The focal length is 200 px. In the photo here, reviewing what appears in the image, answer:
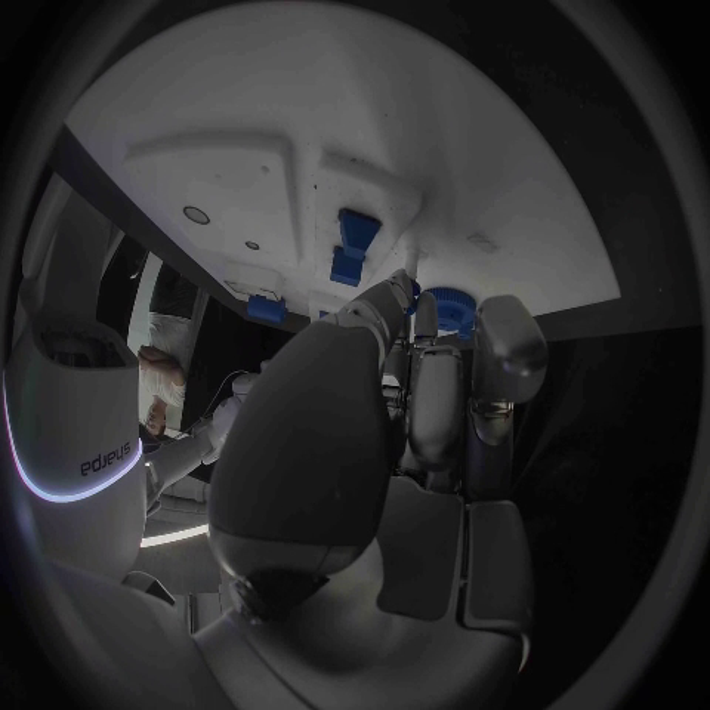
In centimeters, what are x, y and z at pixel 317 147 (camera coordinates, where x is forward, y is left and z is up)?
(7.3, 1.9, 7.8)

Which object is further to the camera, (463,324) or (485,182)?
(463,324)

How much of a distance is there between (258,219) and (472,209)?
0.132 m

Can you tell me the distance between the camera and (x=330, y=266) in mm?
164

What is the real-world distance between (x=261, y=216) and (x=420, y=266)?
0.123 meters

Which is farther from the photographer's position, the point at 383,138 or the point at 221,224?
the point at 221,224

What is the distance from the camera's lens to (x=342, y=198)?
0.301 ft

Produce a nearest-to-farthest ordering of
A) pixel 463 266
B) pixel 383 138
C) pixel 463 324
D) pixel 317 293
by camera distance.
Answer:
pixel 383 138
pixel 463 266
pixel 463 324
pixel 317 293

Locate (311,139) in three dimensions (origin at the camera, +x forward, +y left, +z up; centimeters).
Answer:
(6.9, 2.1, 7.8)

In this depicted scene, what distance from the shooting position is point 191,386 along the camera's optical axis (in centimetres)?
104.8

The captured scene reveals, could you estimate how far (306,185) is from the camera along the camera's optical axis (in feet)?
0.316

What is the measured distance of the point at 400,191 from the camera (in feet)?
0.277

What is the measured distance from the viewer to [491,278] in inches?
5.44

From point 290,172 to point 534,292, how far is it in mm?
193

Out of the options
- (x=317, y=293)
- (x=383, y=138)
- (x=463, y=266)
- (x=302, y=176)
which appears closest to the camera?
(x=383, y=138)

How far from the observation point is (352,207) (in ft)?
0.318

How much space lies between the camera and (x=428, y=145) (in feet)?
0.207

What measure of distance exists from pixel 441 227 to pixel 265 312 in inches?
10.73

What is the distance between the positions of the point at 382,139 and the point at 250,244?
0.425 feet

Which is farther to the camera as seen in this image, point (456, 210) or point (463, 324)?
point (463, 324)

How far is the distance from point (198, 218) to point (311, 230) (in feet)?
0.297

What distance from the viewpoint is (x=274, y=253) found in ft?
0.517

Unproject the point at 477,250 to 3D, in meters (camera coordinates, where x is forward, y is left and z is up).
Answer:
(0.115, -0.080, 0.058)
